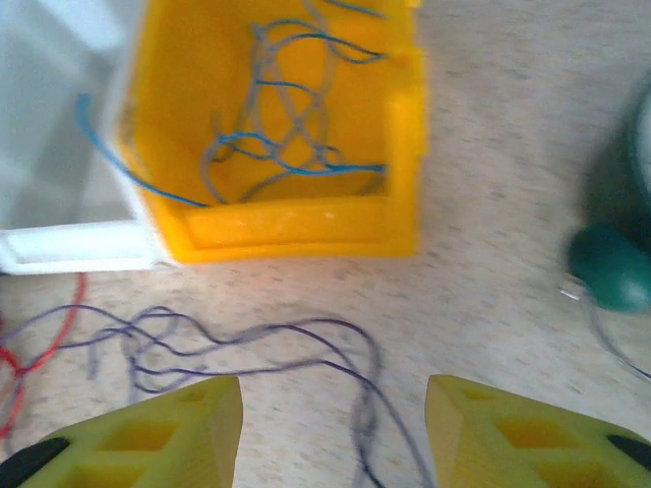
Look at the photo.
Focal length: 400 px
Prompt: Please report the left/right offset of the yellow bin near <305, 229> from the gripper. Use a full sentence.
Response: The lateral shift required before the jaws line up with the yellow bin near <305, 229> is 1.1 centimeters left.

Prompt: How far is it, along the gripper's heading, from the fingertips to the yellow bin near <305, 229>? Use a full sentence.
Response: The axial distance from the jaws to the yellow bin near <305, 229> is 9.0 centimeters.

